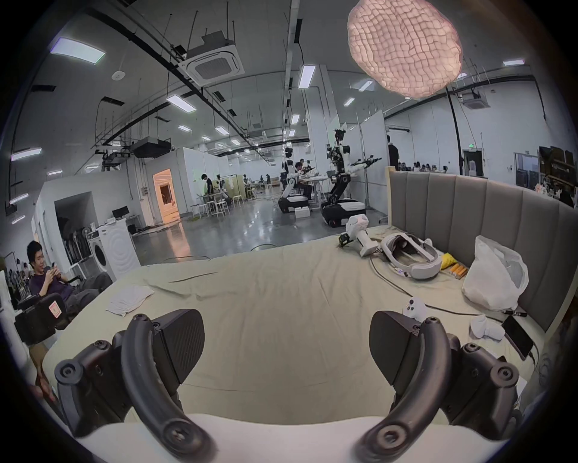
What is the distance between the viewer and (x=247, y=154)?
639.3 centimetres

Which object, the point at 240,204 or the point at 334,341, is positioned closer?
the point at 334,341

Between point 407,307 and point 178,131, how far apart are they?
8326 millimetres

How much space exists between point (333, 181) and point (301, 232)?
0.961 metres

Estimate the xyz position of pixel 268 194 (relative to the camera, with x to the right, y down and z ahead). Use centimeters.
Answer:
(-76.2, -141.4, 630.1)

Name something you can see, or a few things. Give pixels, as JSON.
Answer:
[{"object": "grey headboard", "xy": [469, 212]}, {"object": "white plastic bag", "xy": [494, 275]}, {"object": "shirt", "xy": [129, 299]}]

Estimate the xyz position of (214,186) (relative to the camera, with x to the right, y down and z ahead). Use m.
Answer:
(-2.909, -1.755, 6.104)

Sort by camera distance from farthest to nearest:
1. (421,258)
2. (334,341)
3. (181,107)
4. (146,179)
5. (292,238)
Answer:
(146,179)
(181,107)
(292,238)
(421,258)
(334,341)

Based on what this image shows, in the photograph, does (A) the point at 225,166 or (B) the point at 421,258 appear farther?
(A) the point at 225,166

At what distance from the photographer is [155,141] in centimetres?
443.0

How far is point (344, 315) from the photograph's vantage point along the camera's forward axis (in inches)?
17.12

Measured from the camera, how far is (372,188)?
2.992 meters

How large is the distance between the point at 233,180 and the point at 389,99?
7.603 metres

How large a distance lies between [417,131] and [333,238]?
836.8cm

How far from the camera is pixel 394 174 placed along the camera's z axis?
0.858 m

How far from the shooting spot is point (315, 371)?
0.947 ft

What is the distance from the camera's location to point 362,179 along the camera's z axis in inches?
131.62

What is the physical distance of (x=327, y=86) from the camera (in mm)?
4504
